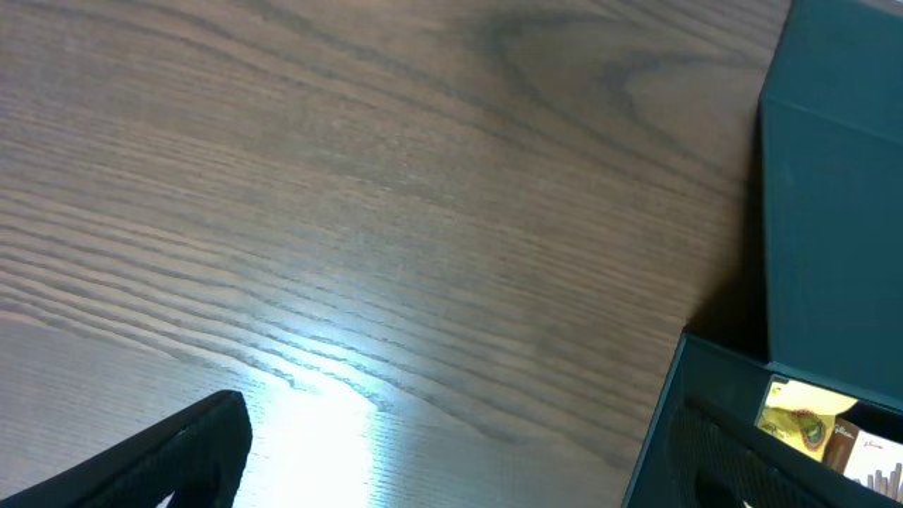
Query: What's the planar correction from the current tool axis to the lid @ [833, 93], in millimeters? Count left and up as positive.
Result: [-252, 36]
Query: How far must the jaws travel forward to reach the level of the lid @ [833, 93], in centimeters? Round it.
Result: 25
